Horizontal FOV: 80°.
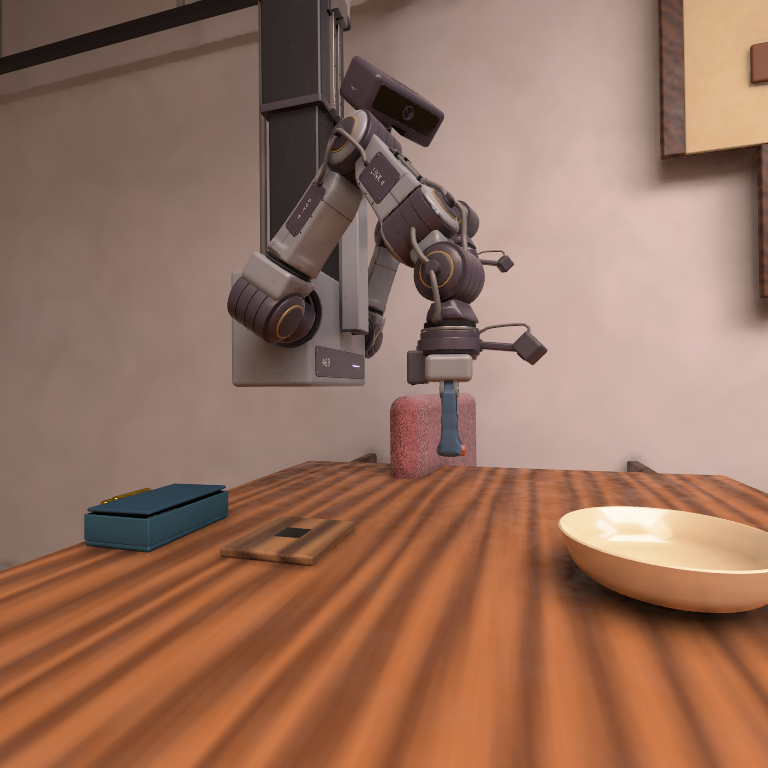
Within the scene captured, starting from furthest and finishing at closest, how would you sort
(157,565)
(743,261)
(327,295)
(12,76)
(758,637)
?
(12,76) → (743,261) → (327,295) → (157,565) → (758,637)

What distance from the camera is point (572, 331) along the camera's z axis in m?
1.544

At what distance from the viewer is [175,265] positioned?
78.28 inches

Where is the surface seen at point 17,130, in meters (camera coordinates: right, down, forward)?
(-1.817, -1.257, 2.251)

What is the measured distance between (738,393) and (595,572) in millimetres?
1368

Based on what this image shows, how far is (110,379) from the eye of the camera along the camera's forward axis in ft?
6.829

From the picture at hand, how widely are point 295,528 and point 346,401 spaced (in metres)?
1.176

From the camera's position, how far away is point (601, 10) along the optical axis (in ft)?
5.008

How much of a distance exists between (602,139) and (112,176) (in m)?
2.064

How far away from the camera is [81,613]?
400 millimetres

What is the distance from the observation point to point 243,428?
189.0cm

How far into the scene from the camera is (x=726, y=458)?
1419mm

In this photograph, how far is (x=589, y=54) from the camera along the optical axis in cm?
153.6

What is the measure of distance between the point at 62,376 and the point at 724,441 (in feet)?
8.879

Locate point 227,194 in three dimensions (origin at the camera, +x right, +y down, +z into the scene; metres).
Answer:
(-0.661, -0.801, 1.919)

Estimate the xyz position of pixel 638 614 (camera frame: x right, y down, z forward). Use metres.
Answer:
(0.218, 0.197, 0.388)

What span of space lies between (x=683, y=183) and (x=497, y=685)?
5.525 feet

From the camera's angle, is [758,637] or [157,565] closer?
[758,637]

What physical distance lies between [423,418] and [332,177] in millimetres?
558

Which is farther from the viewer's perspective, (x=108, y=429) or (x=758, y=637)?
(x=108, y=429)

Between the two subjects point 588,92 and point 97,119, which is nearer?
point 588,92

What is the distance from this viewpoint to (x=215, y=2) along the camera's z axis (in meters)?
1.741

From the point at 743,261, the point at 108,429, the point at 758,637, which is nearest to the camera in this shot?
the point at 758,637
